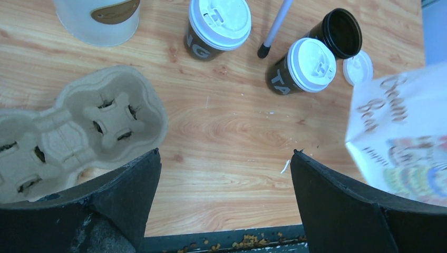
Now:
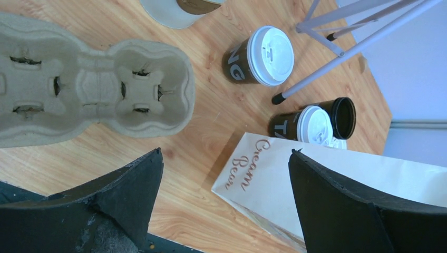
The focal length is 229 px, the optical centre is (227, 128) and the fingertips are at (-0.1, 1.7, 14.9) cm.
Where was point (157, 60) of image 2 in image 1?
[108, 87]
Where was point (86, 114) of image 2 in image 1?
[70, 167]
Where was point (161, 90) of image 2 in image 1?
[133, 109]
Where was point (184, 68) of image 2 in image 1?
[136, 79]
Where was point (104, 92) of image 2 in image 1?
[72, 142]
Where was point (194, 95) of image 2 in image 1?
[159, 100]
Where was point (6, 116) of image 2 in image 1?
[14, 198]
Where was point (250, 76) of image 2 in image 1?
[211, 49]
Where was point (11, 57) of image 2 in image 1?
out of view
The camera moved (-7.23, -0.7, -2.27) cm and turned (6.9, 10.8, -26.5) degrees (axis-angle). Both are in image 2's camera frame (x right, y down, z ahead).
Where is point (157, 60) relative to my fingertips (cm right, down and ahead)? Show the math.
In image 1: (108, 87)
Lens distortion: small
Without the rotation = (108, 87) rotated by (-6.9, -10.8, 26.5) degrees = (82, 48)
Shift in x = 82 - 157 = -75 px
Pixels from centre = 82 - 227 = -145 px
Depth = (focal length · move right - pixels from centre · move ahead) / shift = (229 · (-7.23) - (-145) · (-2.27)) / (-75) = (-1655.67 - 329.15) / (-75) = -1984.82 / (-75) = 26.5 cm
Right of the camera = (x - centre x) · depth / focal length = (157 - 227) · 26.5 / 229 = -8.1 cm
Down from the camera = (y - centre y) · depth / focal length = (60 - 128) · 26.5 / 229 = -7.9 cm
From the fingertips = (right, down, depth) - fingertips = (-8.1, -7.9, 26.5) - (-0.1, 1.7, 14.9) = (-8.0, -9.6, 11.6) cm
Between the fingers? no
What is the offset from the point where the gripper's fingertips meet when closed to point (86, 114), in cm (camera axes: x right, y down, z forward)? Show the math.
In image 1: (70, 167)
Lens distortion: small
Without the rotation = (70, 167) rotated by (-6.9, -10.8, 26.5) degrees = (-13, 104)
Shift in x = -13 - 86 = -99 px
Pixels from centre = -13 - 227 = -240 px
Depth = (focal length · move right - pixels from centre · move ahead) / shift = (229 · (-7.23) - (-240) · (-2.27)) / (-99) = (-1655.67 - 544.8) / (-99) = -2200.47 / (-99) = 22.2 cm
Right of the camera ≈ -13.9 cm
Down from the camera ≈ -1.4 cm
From the fingertips = (right, down, depth) - fingertips = (-13.9, -1.4, 22.2) - (-0.1, 1.7, 14.9) = (-13.8, -3.1, 7.3) cm
Between the fingers? no
